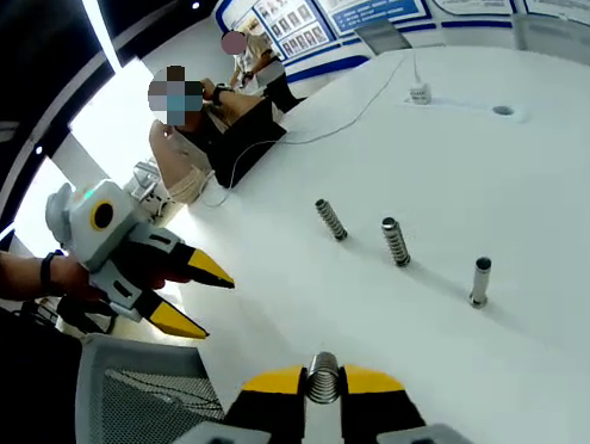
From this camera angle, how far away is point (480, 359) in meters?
0.126

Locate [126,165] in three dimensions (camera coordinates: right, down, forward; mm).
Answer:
(-2949, -1057, 3599)

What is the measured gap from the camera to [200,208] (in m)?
0.636

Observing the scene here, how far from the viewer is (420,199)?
0.265m

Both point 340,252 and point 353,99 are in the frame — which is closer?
point 340,252

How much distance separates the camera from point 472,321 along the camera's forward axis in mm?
150

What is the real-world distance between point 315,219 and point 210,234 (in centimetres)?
25.3

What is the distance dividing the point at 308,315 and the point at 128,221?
20.6cm

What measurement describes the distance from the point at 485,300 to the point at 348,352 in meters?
0.127

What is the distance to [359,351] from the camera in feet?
0.616

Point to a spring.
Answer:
[320, 376]

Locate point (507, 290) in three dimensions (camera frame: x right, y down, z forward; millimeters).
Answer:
(173, 52, 146)

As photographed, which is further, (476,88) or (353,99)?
(353,99)

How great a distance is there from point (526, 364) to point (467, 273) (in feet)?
0.321

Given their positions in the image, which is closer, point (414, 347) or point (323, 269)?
point (414, 347)

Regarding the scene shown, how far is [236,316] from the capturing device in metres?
0.297

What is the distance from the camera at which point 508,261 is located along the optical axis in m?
0.160

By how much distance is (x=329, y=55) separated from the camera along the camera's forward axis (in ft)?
8.456
